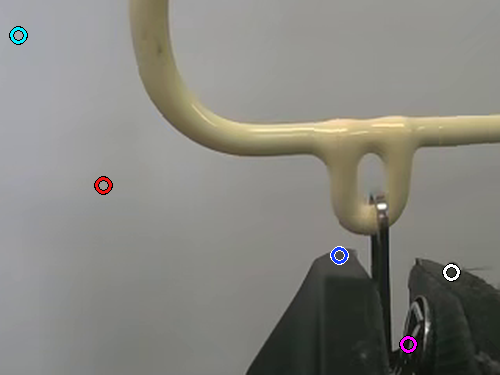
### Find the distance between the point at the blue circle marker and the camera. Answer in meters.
0.097 metres.

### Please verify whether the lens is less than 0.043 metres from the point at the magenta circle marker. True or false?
False.

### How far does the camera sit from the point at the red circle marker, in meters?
0.681 metres.

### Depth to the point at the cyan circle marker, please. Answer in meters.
0.595 metres.

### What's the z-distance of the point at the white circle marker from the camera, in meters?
0.090 metres.

